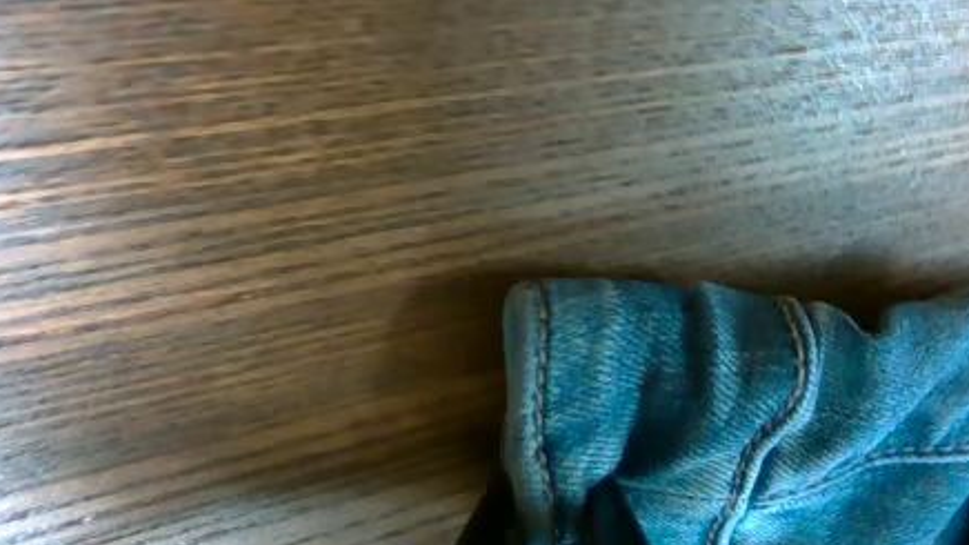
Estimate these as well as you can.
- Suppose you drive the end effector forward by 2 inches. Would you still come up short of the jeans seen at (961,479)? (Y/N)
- N
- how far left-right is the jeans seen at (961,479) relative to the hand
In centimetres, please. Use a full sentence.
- For the fingers to line up with the jeans seen at (961,479), the hand should shift 6.7 centimetres right.
